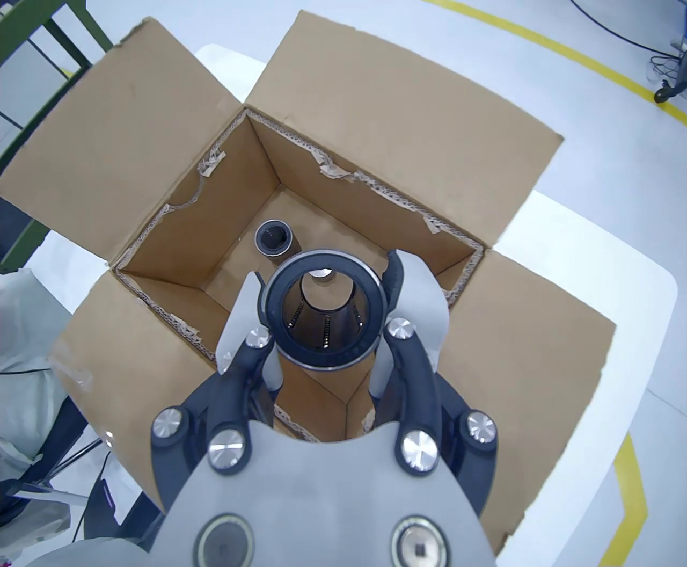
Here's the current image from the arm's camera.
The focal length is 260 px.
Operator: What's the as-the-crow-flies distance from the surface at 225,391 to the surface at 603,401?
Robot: around 515 millimeters
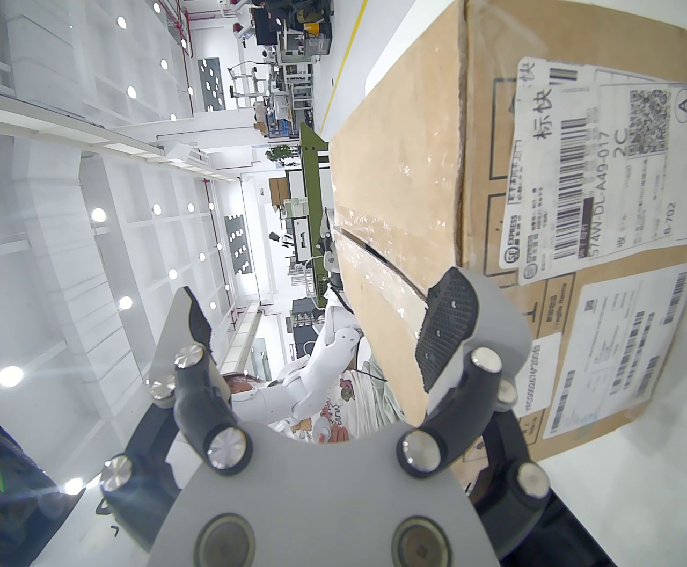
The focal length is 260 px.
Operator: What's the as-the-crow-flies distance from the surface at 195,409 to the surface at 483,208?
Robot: around 114 millimeters
